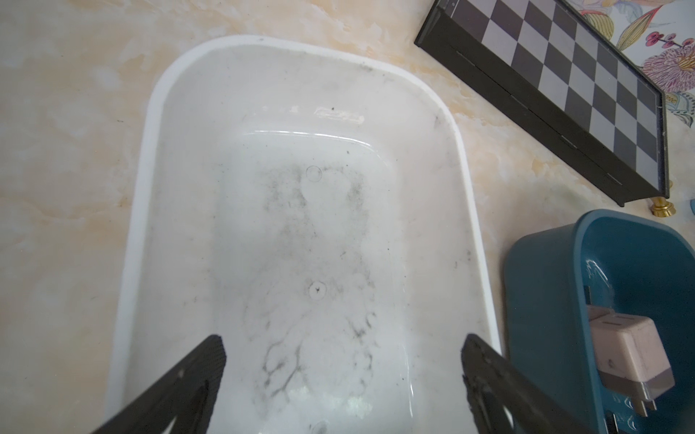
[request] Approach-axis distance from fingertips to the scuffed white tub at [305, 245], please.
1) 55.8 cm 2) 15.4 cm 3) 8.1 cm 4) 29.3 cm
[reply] 3
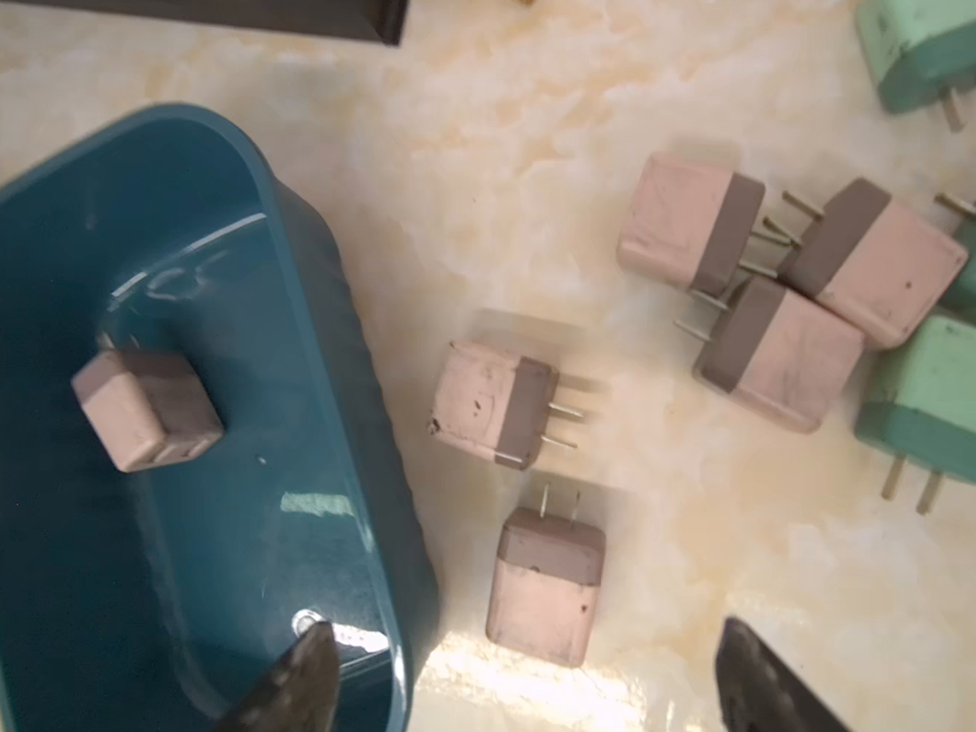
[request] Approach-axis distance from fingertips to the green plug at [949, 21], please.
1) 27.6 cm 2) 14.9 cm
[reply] 2
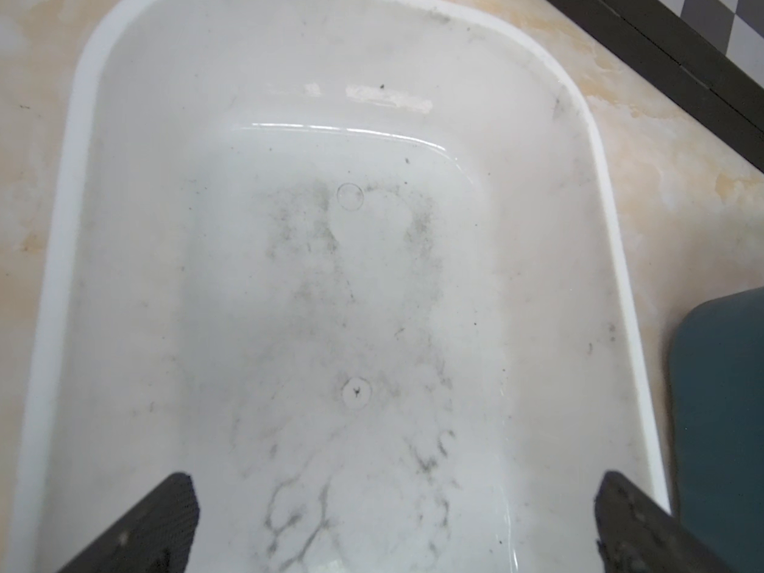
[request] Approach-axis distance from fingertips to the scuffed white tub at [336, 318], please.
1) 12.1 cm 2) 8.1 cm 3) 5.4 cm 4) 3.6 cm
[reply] 2
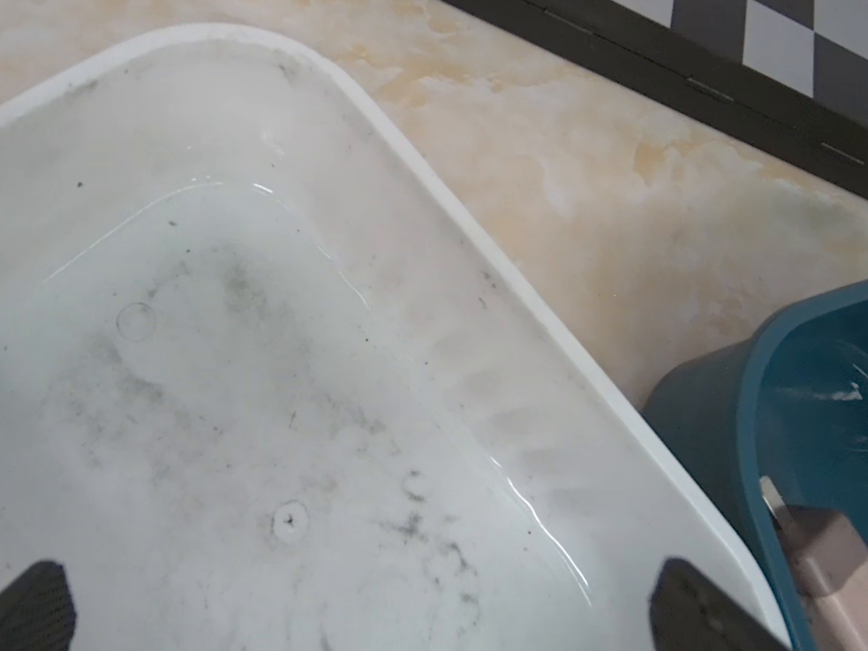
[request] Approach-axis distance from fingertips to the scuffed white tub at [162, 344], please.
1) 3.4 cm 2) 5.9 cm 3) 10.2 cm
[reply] 3
